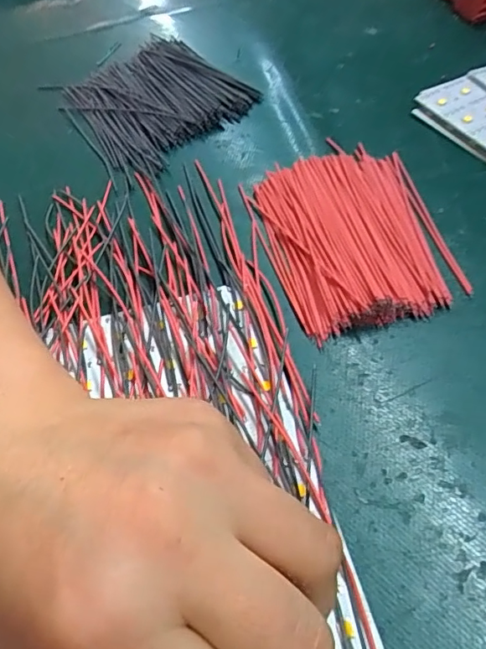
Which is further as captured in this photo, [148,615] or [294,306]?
[294,306]

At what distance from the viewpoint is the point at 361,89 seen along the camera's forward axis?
0.363m

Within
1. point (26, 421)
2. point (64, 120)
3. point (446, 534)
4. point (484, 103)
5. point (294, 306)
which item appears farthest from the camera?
point (64, 120)

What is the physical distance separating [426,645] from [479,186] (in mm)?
237

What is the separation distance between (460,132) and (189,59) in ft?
0.704

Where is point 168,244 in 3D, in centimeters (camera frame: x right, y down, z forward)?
(-4.1, -4.4, 27.9)

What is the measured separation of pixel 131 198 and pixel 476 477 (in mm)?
239

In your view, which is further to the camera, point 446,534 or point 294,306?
point 294,306

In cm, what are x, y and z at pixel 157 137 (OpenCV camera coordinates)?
(-5.7, -12.7, 34.4)

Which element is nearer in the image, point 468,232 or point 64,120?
point 468,232

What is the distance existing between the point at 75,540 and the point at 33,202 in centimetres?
25.8

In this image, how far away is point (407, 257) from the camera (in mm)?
252

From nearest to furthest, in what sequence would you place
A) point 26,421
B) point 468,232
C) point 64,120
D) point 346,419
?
point 26,421
point 346,419
point 468,232
point 64,120

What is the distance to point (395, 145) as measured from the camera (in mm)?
323

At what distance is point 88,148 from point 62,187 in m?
0.043

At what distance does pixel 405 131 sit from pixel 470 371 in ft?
0.595

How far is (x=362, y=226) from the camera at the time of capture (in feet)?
0.868

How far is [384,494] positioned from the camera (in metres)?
0.194

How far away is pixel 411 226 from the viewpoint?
267 mm

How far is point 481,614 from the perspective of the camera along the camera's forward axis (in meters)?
0.168

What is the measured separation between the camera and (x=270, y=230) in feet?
0.929

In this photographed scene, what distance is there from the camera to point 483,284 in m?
0.251

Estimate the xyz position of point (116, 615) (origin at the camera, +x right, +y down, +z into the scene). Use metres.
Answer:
(-0.025, 0.057, 0.100)
